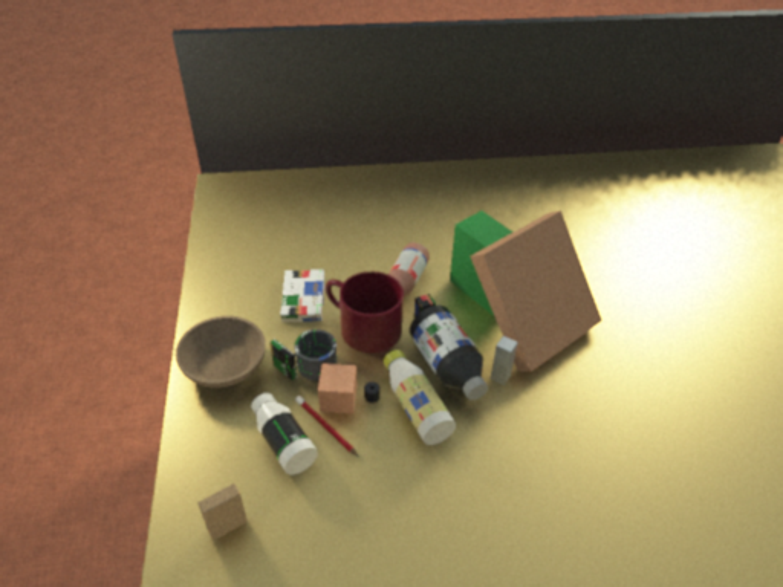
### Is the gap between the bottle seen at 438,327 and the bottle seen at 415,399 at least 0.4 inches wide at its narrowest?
Yep

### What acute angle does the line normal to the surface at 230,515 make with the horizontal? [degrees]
0

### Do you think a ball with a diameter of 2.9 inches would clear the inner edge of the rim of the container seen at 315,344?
Nope

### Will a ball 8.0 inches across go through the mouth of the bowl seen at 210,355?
Nope

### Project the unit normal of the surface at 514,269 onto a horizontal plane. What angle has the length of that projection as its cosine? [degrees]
40

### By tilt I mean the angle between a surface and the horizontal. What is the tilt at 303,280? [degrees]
0

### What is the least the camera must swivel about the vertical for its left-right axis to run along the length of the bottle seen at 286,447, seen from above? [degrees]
56

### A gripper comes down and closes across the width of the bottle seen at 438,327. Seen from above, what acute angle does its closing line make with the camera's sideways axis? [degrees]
26

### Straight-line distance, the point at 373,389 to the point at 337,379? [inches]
2.1

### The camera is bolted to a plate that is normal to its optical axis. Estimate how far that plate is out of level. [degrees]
46

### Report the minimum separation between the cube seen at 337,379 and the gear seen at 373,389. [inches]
0.5

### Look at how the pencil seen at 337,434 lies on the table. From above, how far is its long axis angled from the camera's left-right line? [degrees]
46

